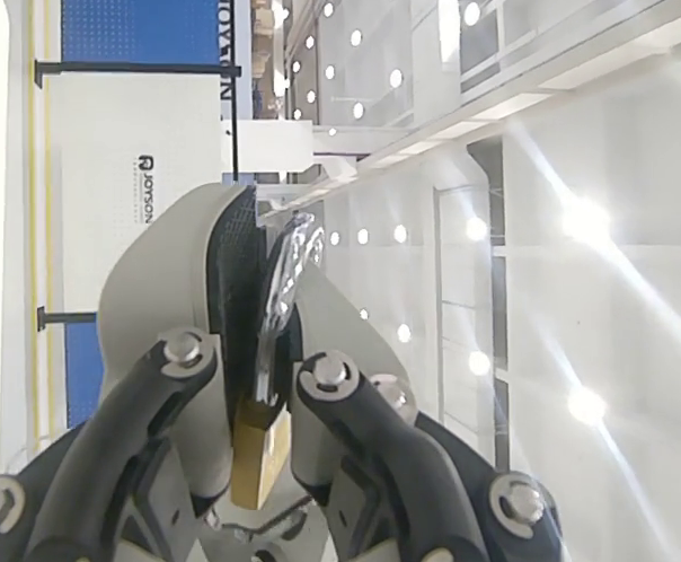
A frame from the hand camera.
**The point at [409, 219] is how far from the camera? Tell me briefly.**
The camera is separated from the point at [409, 219] by 8738 mm.

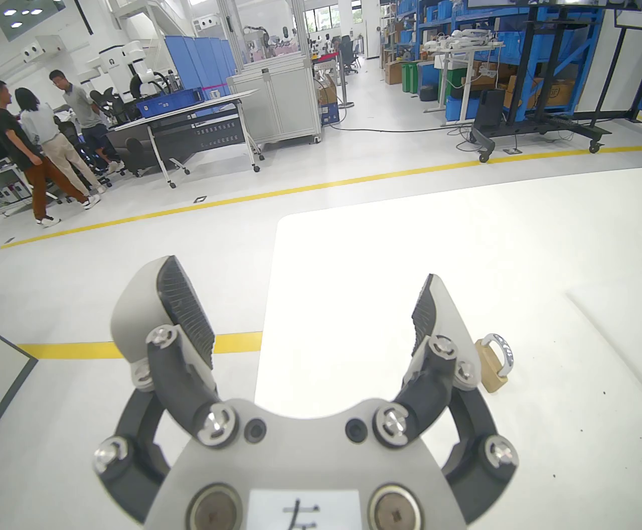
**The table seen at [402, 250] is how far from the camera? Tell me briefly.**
The camera is separated from the table seen at [402, 250] by 397 mm.

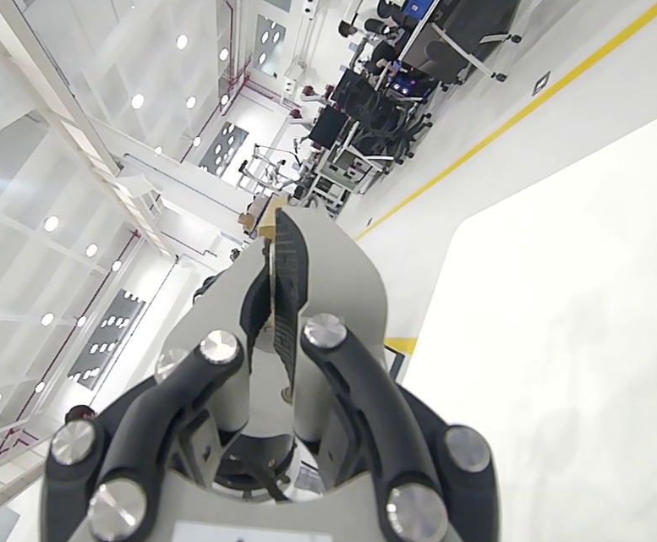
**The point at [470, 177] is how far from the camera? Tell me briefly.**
The camera is separated from the point at [470, 177] by 2716 mm.

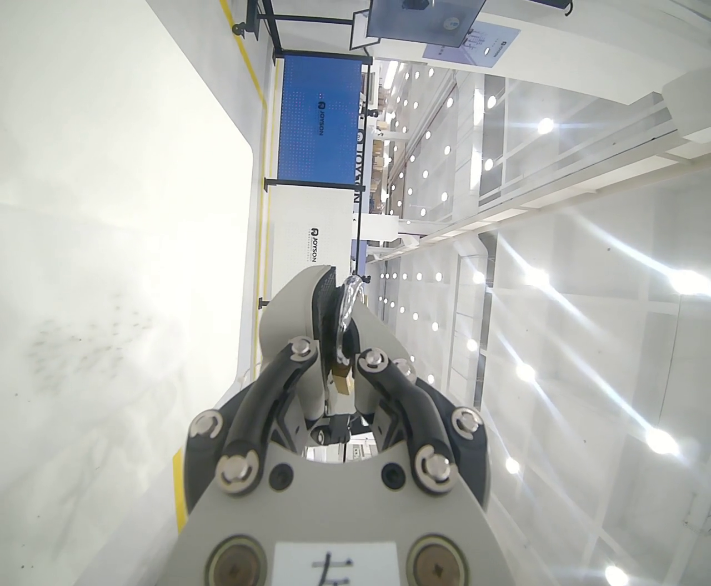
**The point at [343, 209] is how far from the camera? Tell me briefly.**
The camera is separated from the point at [343, 209] by 3105 mm.

